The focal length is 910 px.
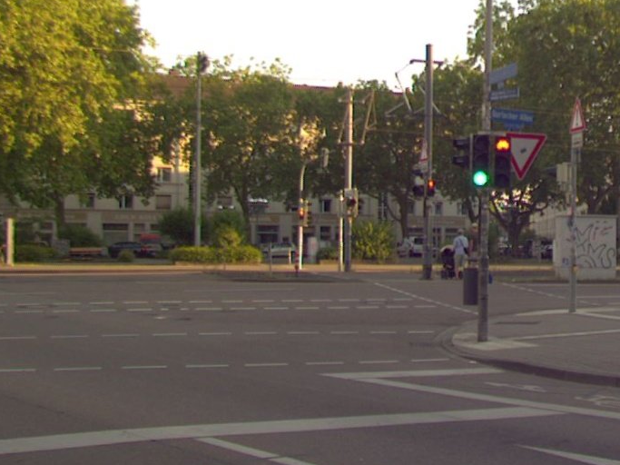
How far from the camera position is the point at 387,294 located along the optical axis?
25.2m

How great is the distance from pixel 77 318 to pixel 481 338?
8.15 m

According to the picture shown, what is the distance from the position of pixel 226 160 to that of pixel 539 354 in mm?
67184

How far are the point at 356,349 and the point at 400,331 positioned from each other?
9.92 feet

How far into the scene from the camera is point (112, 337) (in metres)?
15.2

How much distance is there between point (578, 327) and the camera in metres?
16.1

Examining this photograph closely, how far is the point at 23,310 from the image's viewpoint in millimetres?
20779

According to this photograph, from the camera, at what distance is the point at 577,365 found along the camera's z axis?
10.4 m

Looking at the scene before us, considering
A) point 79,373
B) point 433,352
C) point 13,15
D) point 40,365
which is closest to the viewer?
point 79,373

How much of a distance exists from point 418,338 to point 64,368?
6.04 metres

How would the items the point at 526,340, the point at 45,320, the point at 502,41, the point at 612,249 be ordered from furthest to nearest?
the point at 502,41
the point at 612,249
the point at 45,320
the point at 526,340

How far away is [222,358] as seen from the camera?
1268 centimetres

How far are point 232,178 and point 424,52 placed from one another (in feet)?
165

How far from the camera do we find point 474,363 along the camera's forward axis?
1184 centimetres

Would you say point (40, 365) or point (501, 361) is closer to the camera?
point (501, 361)

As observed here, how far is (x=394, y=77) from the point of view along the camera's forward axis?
3238 centimetres

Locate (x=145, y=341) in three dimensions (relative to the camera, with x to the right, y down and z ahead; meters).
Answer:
(-2.41, 1.61, 14.79)

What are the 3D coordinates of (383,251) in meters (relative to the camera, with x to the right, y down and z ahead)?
(4.59, 1.11, 55.57)

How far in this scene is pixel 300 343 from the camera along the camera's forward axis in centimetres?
1440

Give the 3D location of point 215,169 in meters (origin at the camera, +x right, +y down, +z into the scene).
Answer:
(-7.59, -5.26, 80.68)

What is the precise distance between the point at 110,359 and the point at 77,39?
152 feet

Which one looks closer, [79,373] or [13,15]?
[79,373]

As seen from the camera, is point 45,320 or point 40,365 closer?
point 40,365
